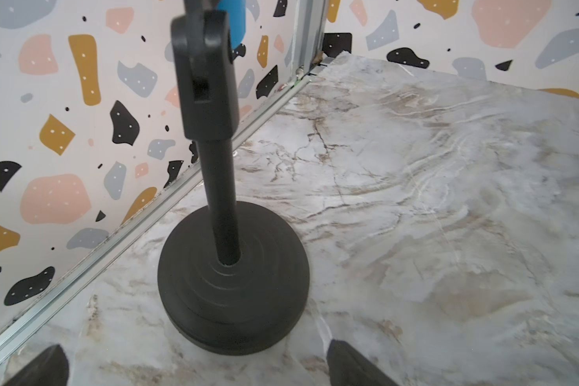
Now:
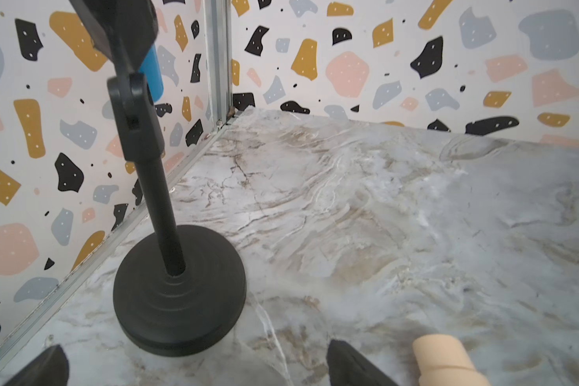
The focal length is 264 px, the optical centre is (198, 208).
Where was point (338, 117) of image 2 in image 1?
[472, 76]
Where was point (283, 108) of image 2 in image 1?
[390, 57]
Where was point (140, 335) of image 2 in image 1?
[180, 321]
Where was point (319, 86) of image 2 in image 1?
[455, 28]
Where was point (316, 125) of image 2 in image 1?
[436, 86]
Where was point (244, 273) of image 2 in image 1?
[308, 273]
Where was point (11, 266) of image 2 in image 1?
[65, 215]
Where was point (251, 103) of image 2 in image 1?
[347, 48]
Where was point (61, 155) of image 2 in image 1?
[117, 103]
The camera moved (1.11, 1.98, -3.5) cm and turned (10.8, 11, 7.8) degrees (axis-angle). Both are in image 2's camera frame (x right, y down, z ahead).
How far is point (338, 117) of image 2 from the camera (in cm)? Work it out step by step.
Match in image 1: (472, 76)
Lens distortion: small, but non-square pixels can throw off triangulation
Depth by eye: about 41.6 cm
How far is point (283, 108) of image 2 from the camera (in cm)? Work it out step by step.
Match in image 1: (390, 57)
Lens distortion: small, but non-square pixels can throw off triangulation
Depth by eye: about 45.3 cm
